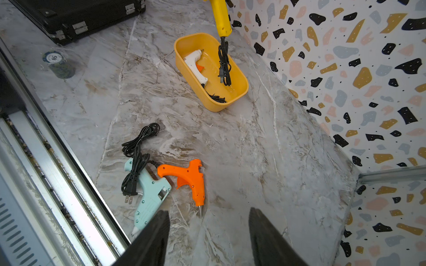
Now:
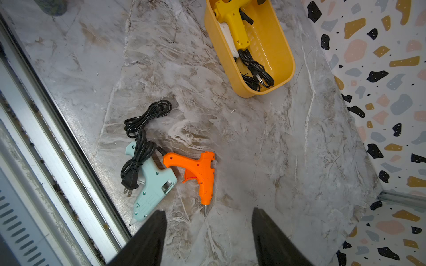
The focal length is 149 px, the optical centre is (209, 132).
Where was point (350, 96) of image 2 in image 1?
[305, 101]
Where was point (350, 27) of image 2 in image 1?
[286, 54]
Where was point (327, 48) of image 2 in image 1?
[276, 70]
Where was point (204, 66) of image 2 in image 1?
[182, 96]
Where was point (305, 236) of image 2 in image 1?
[301, 227]
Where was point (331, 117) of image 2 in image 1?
[294, 118]
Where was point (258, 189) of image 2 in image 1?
[246, 187]
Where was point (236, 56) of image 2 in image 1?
[204, 82]
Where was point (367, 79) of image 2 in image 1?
[311, 85]
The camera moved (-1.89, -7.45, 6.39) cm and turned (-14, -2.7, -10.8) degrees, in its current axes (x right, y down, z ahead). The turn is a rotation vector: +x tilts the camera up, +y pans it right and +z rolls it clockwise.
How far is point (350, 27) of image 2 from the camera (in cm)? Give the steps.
Match in image 1: (286, 54)
Lens distortion: small, but non-square pixels can throw off triangulation
Depth by eye ≈ 44.1 cm
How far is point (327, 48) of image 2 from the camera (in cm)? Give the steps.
Match in image 1: (276, 70)
Lens distortion: small, but non-square pixels can throw off triangulation
Depth by eye ≈ 50.7 cm
